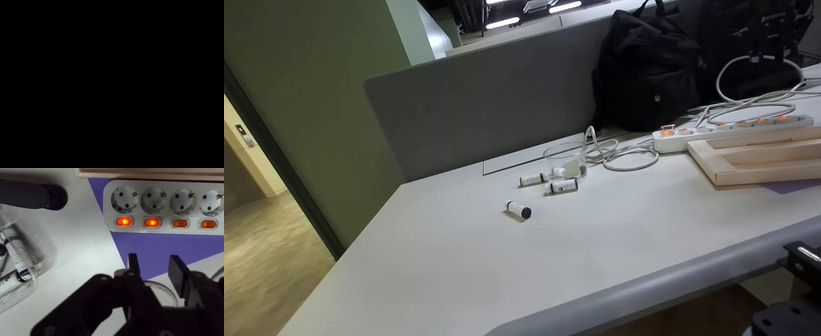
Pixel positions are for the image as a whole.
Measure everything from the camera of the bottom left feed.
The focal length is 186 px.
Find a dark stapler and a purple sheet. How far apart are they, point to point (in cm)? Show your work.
Dark stapler: at (18, 194), depth ~ 24.7 cm
Purple sheet: at (160, 245), depth ~ 32.2 cm
Offset in the image plane ~ 21.6 cm
Depth offset = 32.2 - 24.7 = 7.5 cm
Distance = sqrt(offset in the image plane**2 + depth offset**2) = sqrt(21.6**2 + 7.5**2) = 22.9 cm
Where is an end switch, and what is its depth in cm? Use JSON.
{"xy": [123, 221], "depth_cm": 27.4}
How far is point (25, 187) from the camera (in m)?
0.245
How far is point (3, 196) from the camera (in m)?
0.249
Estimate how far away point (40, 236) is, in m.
0.319
